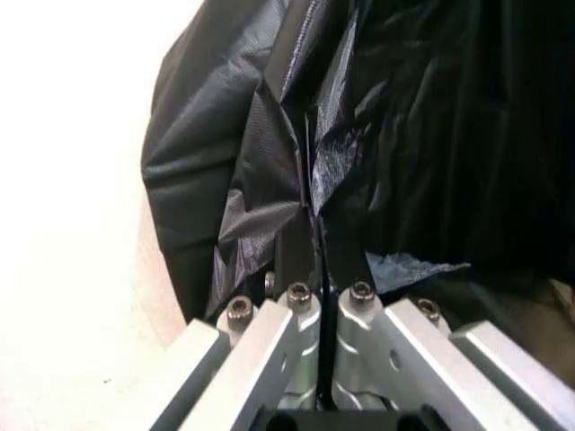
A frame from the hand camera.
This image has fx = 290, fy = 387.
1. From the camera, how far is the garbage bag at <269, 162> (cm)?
12.7 cm
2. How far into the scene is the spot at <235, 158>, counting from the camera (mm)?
150 mm
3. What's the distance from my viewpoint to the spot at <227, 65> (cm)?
13.5 cm
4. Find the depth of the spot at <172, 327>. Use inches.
10.6 in
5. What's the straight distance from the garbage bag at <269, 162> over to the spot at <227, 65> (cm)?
4.1 cm
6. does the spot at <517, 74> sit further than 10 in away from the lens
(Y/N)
N
